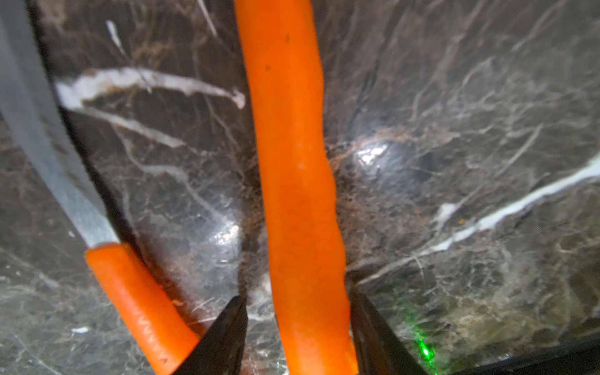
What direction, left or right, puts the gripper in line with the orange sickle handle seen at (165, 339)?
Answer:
In the photo, the orange sickle handle seen at (165, 339) is found to the left of the gripper.
